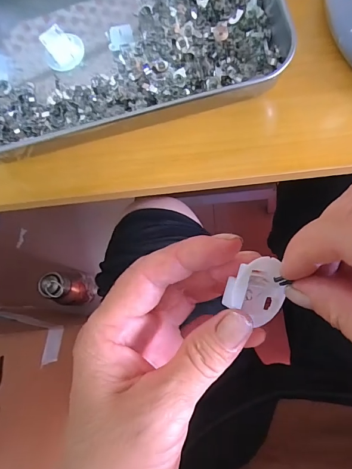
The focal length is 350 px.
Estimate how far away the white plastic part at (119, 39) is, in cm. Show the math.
Edges: (119, 25), (119, 50)
True size ≈ 2.1 cm
Apparent size = 50 - 25 = 25 px
Distance = focal length * true size / apparent size = 350 * 2.1 / 25 = 29.4 cm
